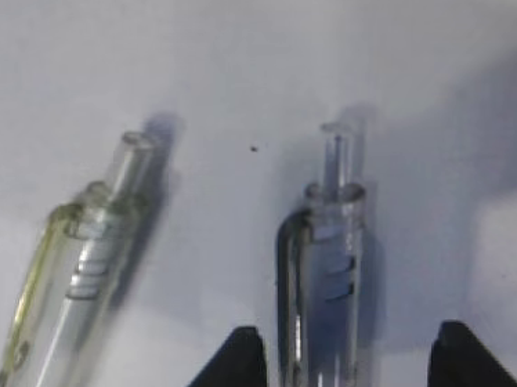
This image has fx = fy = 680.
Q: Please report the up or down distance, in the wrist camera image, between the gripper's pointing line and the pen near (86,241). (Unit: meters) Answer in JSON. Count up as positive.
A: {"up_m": 0.018}
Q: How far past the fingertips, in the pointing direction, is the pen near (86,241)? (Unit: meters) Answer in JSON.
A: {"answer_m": 0.007}
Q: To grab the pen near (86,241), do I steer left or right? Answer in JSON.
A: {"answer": "left"}
